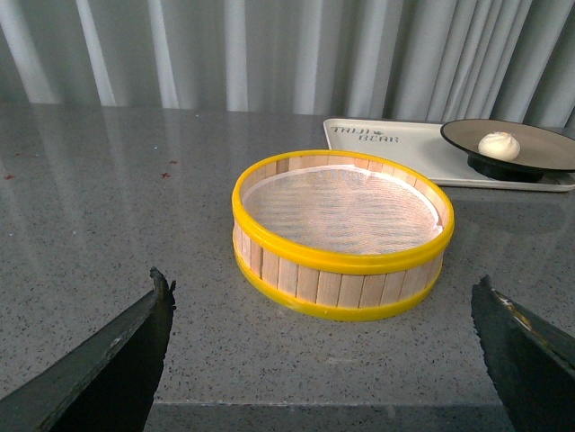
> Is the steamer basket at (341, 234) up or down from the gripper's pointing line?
Go down.
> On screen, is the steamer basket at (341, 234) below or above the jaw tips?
The steamer basket at (341, 234) appears above the jaw tips in the picture.
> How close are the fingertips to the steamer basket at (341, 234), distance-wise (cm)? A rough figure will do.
Looks like 27 cm.
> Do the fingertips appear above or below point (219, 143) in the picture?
In the picture, the fingertips are below point (219, 143).
